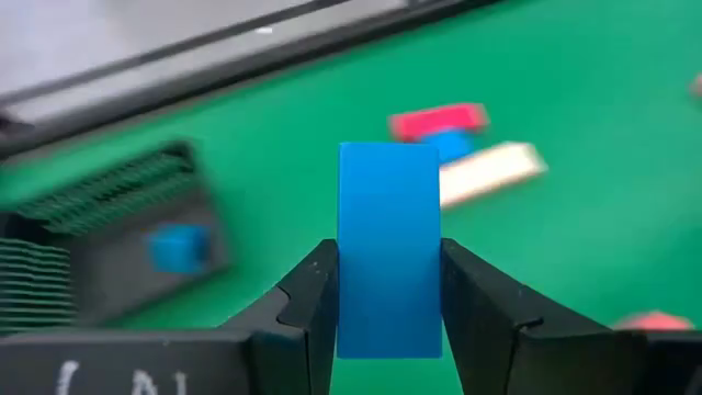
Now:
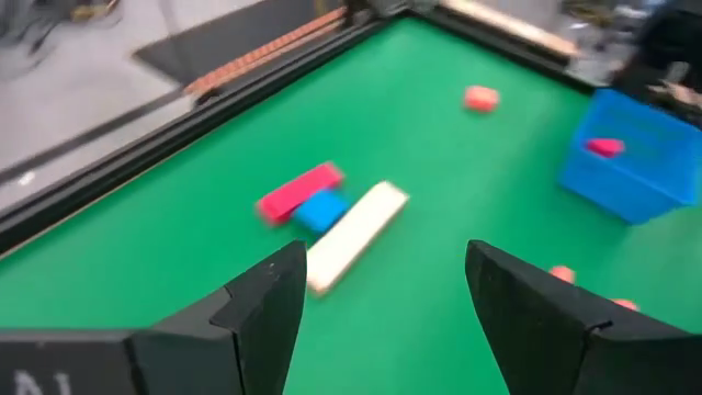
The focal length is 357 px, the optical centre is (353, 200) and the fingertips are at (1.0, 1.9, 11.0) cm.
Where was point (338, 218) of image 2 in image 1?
[459, 158]
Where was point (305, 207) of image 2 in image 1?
[430, 138]
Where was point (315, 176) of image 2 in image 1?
[450, 114]
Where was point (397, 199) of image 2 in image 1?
[523, 166]
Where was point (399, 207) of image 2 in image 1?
[523, 176]
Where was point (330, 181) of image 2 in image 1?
[464, 124]
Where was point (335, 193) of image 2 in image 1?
[466, 135]
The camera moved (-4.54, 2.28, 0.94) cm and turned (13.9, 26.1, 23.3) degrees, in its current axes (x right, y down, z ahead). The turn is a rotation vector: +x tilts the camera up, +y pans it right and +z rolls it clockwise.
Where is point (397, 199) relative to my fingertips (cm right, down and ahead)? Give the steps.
Same point in image 1: (523, 166)
Lens distortion: small
With the camera's turn undone = (523, 166) rotated by (-13.9, -26.1, -23.3) degrees = (345, 224)
Parallax in x = 345 - 397 = -52 px
Pixels from centre = 345 - 353 = -8 px
Depth = (focal length * move right - pixels from centre * move ahead) / parallax = (357 * (-4.54) - (-8) * 0.94) / (-52) = (-1620.78 - (-7.52)) / (-52) = -1613.26 / (-52) = 31.0 cm
Right of the camera = (x - centre x) * depth / focal length = (397 - 353) * 31.0 / 357 = 3.8 cm
Down from the camera = (y - centre y) * depth / focal length = (199 - 200) * 31.0 / 357 = -0.1 cm
Offset = (right, down, depth) - fingertips = (3.8, -0.1, 31.0) - (1.0, 1.9, 11.0) = (2.8, -2.0, 20.0) cm
Between the fingers? no
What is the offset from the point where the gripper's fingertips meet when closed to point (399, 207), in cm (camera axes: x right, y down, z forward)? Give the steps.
Same point in image 1: (523, 176)
Lens distortion: small
With the camera's turn undone = (523, 176) rotated by (-13.9, -26.1, -23.3) degrees = (348, 232)
Parallax in x = 348 - 399 = -51 px
Pixels from centre = 348 - 353 = -5 px
Depth = (focal length * move right - pixels from centre * move ahead) / parallax = (357 * (-4.54) - (-5) * 0.94) / (-51) = (-1620.78 - (-4.7)) / (-51) = -1616.08 / (-51) = 31.7 cm
Right of the camera = (x - centre x) * depth / focal length = (399 - 353) * 31.7 / 357 = 4.1 cm
Down from the camera = (y - centre y) * depth / focal length = (207 - 200) * 31.7 / 357 = 0.6 cm
Offset = (right, down, depth) - fingertips = (4.1, 0.6, 31.7) - (1.0, 1.9, 11.0) = (3.1, -1.3, 20.7) cm
Between the fingers? no
